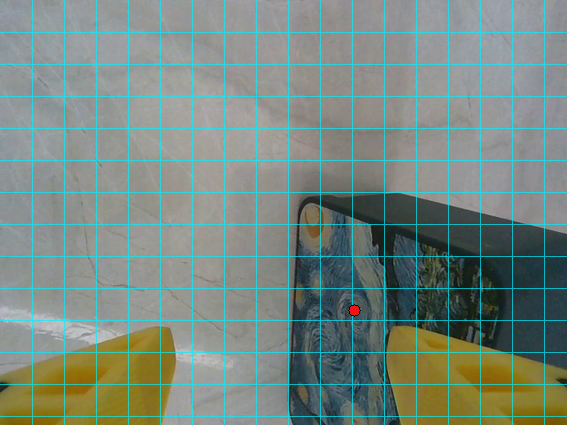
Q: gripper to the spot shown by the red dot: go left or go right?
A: Right.
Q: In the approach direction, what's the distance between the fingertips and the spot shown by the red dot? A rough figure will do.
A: 7 cm.
